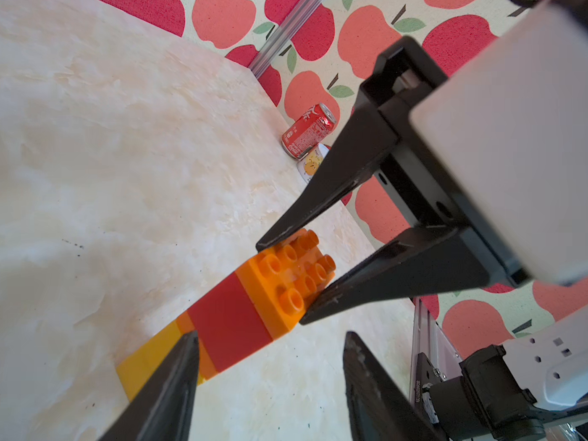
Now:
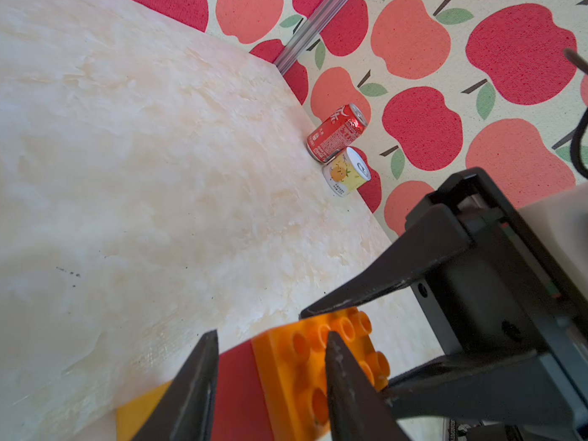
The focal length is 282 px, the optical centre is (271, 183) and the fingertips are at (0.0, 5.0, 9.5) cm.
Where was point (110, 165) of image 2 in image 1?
[103, 154]
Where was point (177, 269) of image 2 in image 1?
[168, 245]
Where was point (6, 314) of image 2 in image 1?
[22, 275]
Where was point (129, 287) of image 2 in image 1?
[127, 258]
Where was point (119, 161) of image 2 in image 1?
[111, 152]
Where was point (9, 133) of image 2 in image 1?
[10, 123]
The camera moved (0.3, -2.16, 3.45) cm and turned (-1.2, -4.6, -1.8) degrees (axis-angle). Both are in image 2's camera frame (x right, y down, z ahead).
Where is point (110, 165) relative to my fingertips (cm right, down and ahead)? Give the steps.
Match in image 1: (103, 154)
Lens distortion: small
Without the rotation = (103, 154) rotated by (1.2, 4.6, 1.8) degrees = (133, 145)
Parallax in x = 133 - 110 = 23 px
Pixels from centre = 133 - 271 = -138 px
Depth = (focal length · move right - pixels from centre · move ahead) / parallax = (282 · 0.3 - (-138) · 3.45) / 23 = (84.6 - (-476.1)) / 23 = 560.7 / 23 = 24.4 cm
Right of the camera = (x - centre x) · depth / focal length = (110 - 271) · 24.4 / 282 = -13.9 cm
Down from the camera = (y - centre y) · depth / focal length = (165 - 183) · 24.4 / 282 = -1.6 cm
Offset = (right, down, depth) - fingertips = (-13.9, -1.6, 24.4) - (0.0, 5.0, 9.5) = (-13.9, -6.6, 14.9) cm
Would the fingertips close on that exact spot? no
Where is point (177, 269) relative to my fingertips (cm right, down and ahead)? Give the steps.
Match in image 1: (168, 245)
Lens distortion: small
Without the rotation = (168, 245) rotated by (1.2, 4.6, 1.8) degrees = (192, 235)
Parallax in y = 235 - 269 = -34 px
Pixels from centre = 235 - 183 = 52 px
Depth = (focal length · move down - pixels from centre · move ahead) / parallax = (282 · (-2.16) - 52 · 3.45) / (-34) = (-609.12 - 179.4) / (-34) = -788.52 / (-34) = 23.2 cm
Right of the camera ≈ -7.7 cm
Down from the camera ≈ 6.6 cm
Offset = (right, down, depth) - fingertips = (-7.7, 6.6, 23.2) - (0.0, 5.0, 9.5) = (-7.7, 1.6, 13.7) cm
Would the fingertips close on that exact spot? no
